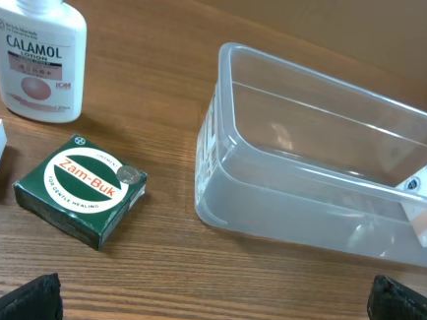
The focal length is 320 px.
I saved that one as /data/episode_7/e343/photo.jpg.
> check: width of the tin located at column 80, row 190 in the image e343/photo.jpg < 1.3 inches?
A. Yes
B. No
B
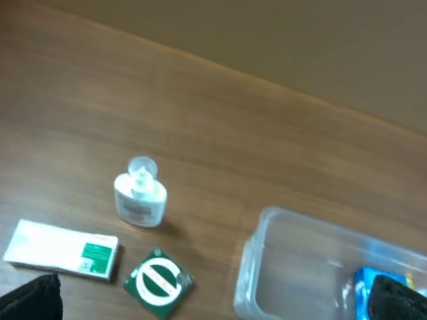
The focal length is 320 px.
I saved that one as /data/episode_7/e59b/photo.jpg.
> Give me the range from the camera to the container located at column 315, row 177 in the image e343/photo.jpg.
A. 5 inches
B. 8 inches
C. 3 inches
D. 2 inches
B
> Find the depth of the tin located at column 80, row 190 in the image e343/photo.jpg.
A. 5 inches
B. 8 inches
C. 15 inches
B
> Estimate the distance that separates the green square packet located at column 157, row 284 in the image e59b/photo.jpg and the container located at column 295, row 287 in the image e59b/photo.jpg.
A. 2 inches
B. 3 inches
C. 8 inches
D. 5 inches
C
